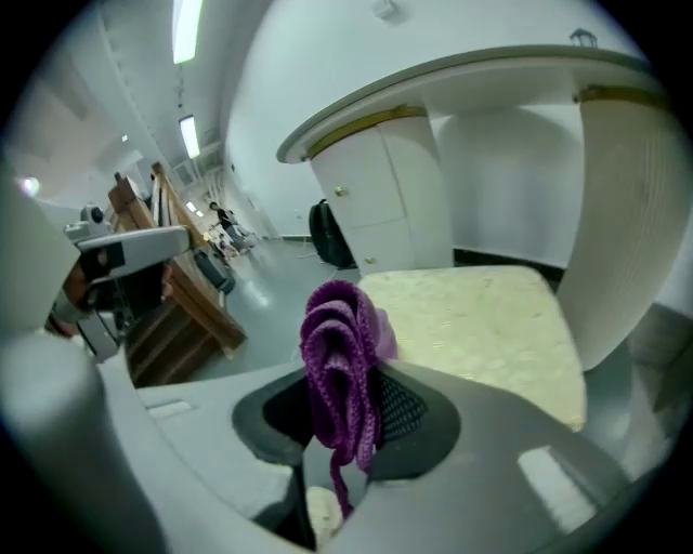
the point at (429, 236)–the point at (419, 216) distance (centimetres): 7
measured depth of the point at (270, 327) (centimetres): 108
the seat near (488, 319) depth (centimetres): 16
